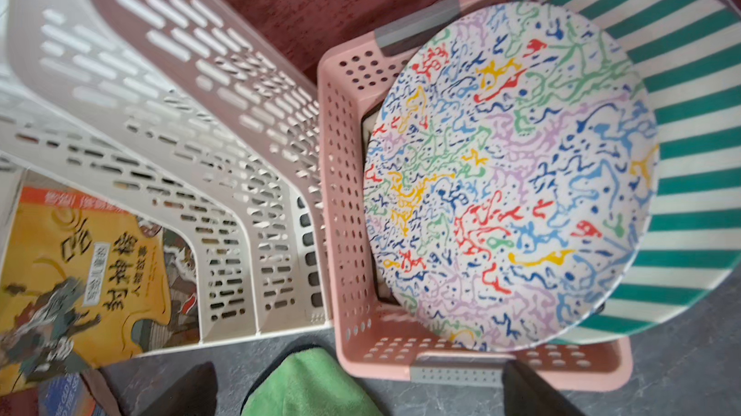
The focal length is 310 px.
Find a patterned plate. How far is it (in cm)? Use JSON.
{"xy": [513, 158], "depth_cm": 23.3}
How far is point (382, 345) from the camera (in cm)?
29.5
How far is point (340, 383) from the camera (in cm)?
34.6
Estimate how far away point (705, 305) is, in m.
0.246
